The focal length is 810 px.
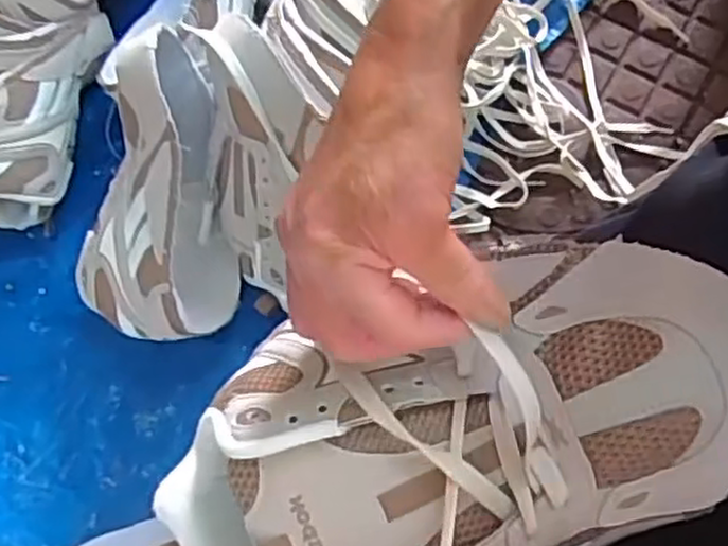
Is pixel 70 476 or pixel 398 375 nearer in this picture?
pixel 398 375

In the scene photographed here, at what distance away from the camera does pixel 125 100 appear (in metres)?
0.586

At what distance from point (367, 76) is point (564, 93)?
1.754 ft

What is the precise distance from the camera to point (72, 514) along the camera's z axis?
2.311ft

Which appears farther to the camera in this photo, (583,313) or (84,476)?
(84,476)

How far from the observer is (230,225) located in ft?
2.132

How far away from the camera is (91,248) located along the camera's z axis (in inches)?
25.00

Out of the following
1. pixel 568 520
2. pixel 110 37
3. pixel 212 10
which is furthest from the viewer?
pixel 110 37

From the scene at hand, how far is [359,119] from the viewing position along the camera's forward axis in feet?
0.846

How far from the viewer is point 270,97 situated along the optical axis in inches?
21.58

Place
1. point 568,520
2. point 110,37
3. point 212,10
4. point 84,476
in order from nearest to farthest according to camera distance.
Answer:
1. point 568,520
2. point 212,10
3. point 84,476
4. point 110,37

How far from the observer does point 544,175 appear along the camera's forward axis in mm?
734

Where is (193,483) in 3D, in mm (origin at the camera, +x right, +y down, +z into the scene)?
(-70, 89, 353)

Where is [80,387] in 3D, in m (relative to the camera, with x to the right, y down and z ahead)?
(-0.237, 0.097, 0.726)

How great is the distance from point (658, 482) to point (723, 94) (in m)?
0.578

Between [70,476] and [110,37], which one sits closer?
[70,476]

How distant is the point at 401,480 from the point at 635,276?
0.382 ft

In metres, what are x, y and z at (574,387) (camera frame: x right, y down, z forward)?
(0.077, 0.041, 0.284)

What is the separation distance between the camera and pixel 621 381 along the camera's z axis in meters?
0.277

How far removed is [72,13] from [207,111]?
0.158 m

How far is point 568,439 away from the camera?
0.935 feet

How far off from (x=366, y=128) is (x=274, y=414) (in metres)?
0.117

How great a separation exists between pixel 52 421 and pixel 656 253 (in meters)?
0.582
